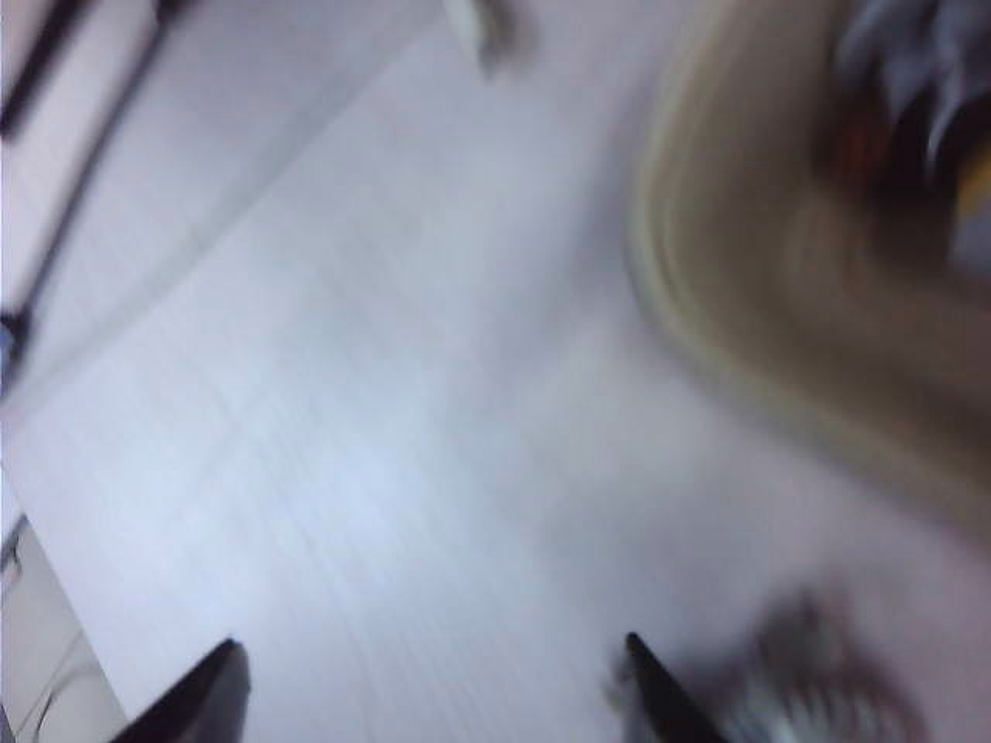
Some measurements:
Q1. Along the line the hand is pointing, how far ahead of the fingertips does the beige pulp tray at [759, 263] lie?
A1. Close to 7.6 cm.

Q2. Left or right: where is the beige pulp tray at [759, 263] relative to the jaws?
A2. right

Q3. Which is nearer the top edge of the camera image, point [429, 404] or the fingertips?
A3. Point [429, 404] is nearer the top of the camera image than the fingertips.

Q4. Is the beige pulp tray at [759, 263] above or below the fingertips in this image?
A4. The beige pulp tray at [759, 263] appears above the fingertips in the image.

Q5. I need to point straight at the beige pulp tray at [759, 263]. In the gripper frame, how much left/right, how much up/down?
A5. Shift 6.0 cm to the right and 2.4 cm up.

